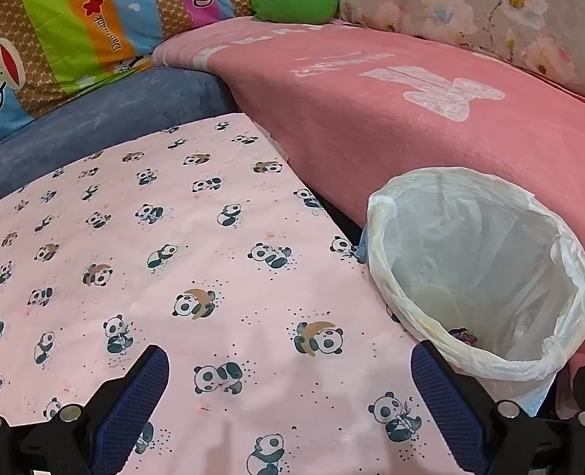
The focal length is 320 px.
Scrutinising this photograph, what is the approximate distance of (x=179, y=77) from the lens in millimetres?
768

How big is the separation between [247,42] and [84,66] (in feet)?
1.739

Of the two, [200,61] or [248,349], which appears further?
[200,61]

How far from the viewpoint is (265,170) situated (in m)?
0.377

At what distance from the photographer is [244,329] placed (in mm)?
229

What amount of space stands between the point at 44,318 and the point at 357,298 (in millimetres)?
294

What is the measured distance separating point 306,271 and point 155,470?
0.194m

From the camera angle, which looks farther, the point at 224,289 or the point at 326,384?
the point at 224,289

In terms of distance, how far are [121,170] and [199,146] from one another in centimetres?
11.9

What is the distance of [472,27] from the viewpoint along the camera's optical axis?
0.730 m

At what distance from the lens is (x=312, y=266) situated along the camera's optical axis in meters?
0.268

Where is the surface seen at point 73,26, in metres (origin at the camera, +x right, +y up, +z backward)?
(-0.649, 0.651, -0.630)

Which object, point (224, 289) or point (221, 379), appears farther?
point (224, 289)

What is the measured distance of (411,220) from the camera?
363 mm

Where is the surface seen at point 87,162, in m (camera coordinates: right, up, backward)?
(-0.342, 0.130, -0.445)

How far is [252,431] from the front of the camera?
17.5 centimetres

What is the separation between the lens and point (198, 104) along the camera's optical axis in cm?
74.4

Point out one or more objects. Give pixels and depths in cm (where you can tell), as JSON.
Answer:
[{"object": "striped monkey-print quilt", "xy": [7, 21]}, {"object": "pink panda cloth", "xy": [131, 280], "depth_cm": 26.4}, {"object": "blue cushion", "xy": [105, 120], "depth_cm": 62.5}, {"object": "bin", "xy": [484, 275], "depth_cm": 39.1}]
